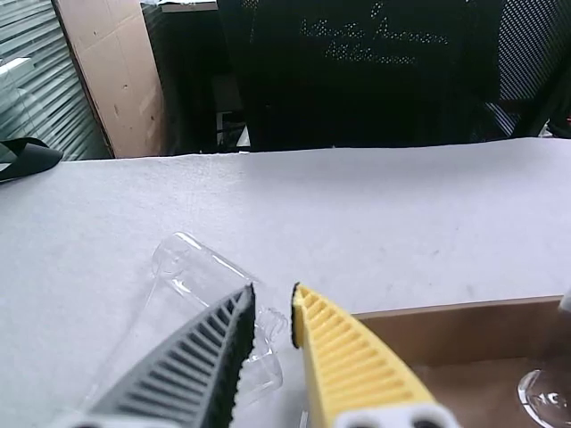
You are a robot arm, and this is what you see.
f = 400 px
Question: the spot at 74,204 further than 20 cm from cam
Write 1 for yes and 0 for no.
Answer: 1

